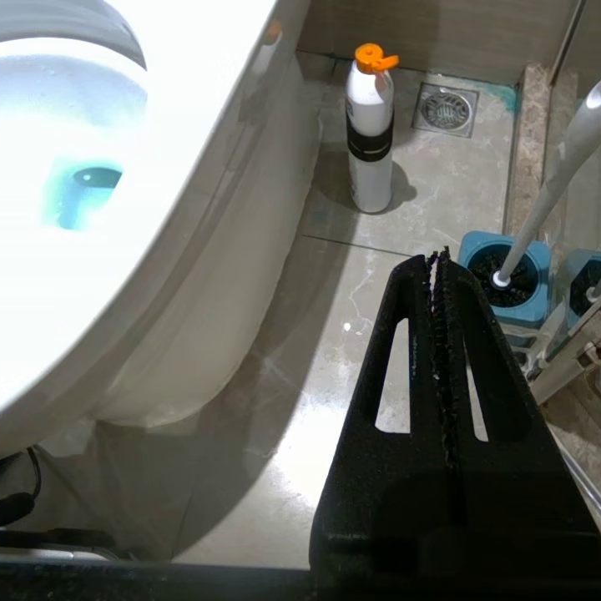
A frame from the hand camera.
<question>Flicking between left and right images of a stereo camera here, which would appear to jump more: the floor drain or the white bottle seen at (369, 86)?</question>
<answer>the white bottle</answer>
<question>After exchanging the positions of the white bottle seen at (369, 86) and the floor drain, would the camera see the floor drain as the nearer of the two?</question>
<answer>yes</answer>
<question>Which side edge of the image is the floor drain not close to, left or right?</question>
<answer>left</answer>
